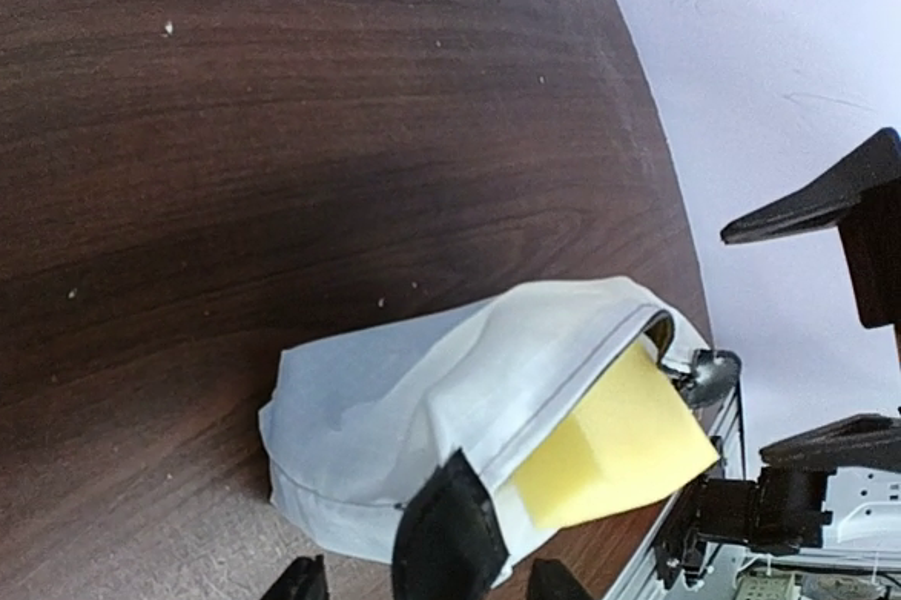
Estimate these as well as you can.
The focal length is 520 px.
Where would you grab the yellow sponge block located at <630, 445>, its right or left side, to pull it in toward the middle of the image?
left

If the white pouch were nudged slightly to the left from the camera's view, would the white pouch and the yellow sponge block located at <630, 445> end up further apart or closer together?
further apart

